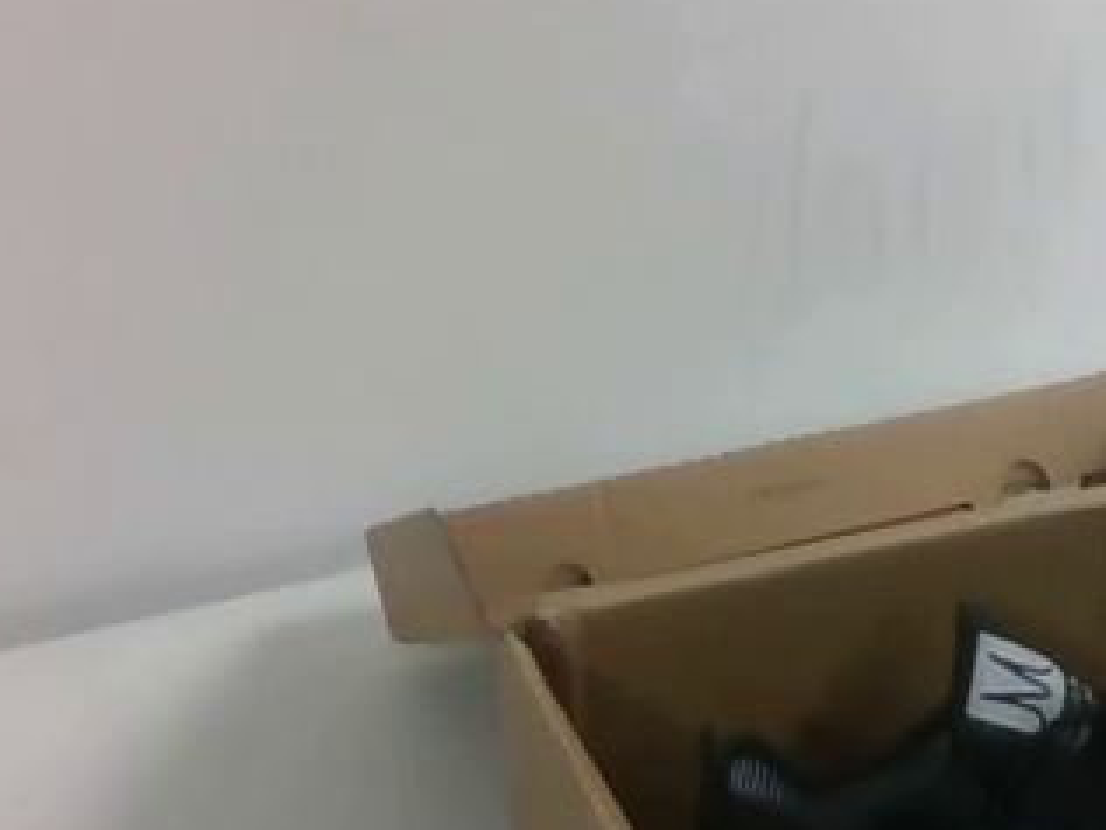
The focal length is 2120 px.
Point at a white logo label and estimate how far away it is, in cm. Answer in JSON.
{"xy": [1020, 691], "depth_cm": 56.2}
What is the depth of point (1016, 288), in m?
0.865
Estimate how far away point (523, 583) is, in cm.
75.0
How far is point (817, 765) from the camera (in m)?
0.610
